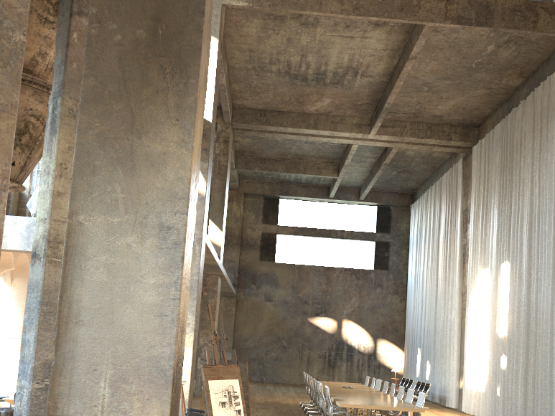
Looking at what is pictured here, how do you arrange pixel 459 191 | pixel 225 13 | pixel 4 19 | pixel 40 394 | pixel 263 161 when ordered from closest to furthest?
pixel 4 19 → pixel 40 394 → pixel 225 13 → pixel 459 191 → pixel 263 161

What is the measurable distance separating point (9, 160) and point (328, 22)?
11283mm

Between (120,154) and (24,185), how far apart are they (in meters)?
10.5

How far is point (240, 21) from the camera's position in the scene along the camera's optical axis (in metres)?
15.7

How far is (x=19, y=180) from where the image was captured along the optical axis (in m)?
8.71

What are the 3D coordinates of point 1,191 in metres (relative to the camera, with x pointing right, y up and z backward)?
(-2.27, 0.13, -5.29)

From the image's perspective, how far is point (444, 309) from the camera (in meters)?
22.3

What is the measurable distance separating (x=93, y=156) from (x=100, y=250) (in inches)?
34.8

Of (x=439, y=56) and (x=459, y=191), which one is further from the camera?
(x=459, y=191)

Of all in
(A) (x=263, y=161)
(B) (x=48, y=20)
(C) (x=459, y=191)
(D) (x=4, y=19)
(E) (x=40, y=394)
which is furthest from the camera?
(A) (x=263, y=161)

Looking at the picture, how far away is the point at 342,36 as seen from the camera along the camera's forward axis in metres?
16.0

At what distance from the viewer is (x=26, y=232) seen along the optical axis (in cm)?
1310

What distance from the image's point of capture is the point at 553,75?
1533 centimetres

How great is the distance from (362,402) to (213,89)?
23.2ft

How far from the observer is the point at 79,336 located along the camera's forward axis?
221 inches

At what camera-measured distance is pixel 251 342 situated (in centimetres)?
2872

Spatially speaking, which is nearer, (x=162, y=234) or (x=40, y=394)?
(x=162, y=234)

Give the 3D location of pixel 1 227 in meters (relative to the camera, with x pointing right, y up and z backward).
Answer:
(-2.26, -0.16, -5.25)

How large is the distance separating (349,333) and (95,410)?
24297mm

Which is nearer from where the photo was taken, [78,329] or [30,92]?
[78,329]

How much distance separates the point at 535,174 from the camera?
51.5 ft

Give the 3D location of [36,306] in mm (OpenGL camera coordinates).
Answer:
(-2579, -1061, -6748)

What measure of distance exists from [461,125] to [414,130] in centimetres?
154
